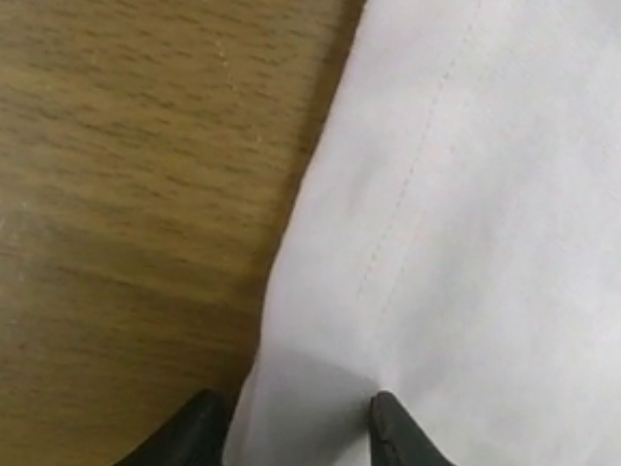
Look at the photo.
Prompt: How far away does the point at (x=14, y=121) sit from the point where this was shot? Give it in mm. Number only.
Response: 133

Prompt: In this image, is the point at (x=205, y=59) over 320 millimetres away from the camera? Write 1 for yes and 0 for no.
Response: 0

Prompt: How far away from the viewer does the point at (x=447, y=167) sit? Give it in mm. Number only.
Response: 145

